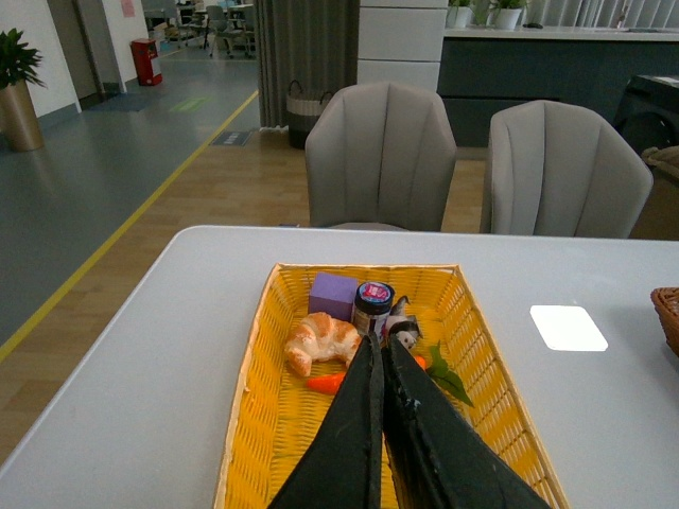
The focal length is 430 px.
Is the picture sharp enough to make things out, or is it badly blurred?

Reasonably sharp and clear

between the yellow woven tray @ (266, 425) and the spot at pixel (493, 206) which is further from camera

spot at pixel (493, 206)

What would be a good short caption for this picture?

Robot gripper reaching over assorted items

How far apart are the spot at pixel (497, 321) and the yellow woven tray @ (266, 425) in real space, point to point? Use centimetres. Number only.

37.3

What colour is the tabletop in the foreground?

White

